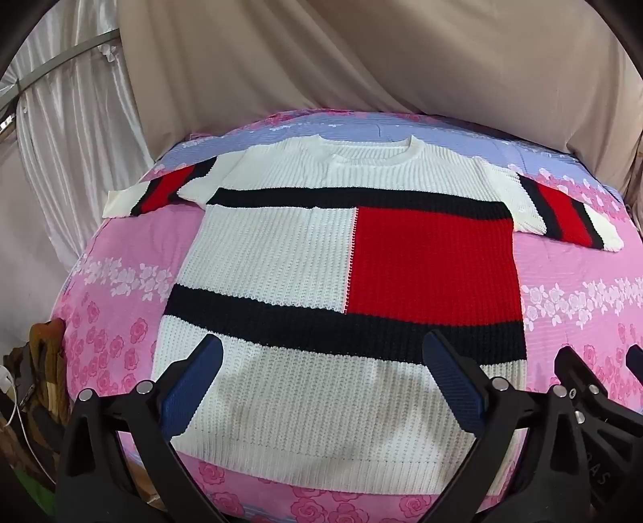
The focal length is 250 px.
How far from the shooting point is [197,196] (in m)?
0.37

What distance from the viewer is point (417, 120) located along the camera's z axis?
0.53 m

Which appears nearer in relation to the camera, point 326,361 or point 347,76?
point 326,361

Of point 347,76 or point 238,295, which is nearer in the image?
point 238,295

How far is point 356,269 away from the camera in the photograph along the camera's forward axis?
27.4 centimetres

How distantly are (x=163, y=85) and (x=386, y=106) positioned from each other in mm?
629

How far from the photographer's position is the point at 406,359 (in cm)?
21.2

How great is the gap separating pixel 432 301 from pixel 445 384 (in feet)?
0.56

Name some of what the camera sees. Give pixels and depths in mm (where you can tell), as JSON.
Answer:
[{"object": "white cable", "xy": [18, 412]}, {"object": "small knit sweater", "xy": [281, 257], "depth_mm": 292}]

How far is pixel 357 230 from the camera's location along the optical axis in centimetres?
30.7

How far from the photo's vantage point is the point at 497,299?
0.745 feet

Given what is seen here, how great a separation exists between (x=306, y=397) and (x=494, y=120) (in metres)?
0.69

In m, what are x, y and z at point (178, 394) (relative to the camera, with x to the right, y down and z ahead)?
(-0.049, 0.046, 0.066)

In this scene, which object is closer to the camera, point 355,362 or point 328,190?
point 355,362

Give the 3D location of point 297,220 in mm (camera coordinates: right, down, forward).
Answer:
(-31, -57, 327)

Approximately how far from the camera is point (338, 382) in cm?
20.7

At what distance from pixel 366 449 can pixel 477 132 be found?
68.5 cm

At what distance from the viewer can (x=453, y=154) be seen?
1.278 feet
